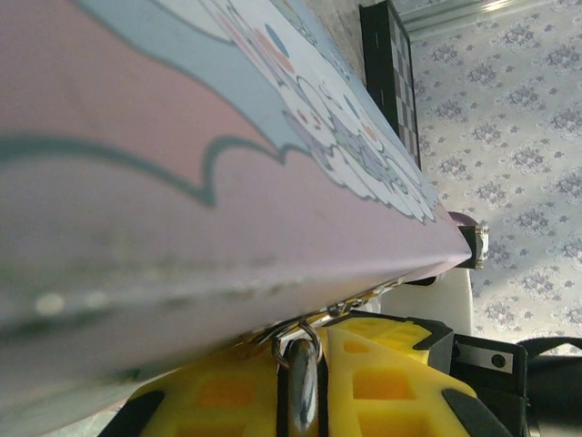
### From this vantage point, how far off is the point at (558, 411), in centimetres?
about 19.8 cm

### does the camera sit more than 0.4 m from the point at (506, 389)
no

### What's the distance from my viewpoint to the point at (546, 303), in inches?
about 25.4 in

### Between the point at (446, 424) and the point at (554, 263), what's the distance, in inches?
about 29.0 in

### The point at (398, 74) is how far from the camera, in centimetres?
about 53.8 cm

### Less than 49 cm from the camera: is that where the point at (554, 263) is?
no

